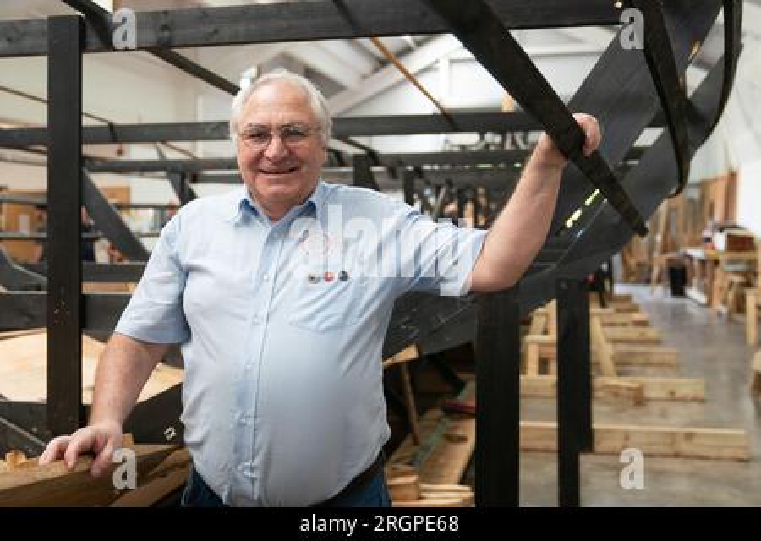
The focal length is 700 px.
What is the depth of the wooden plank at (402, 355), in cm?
327.0
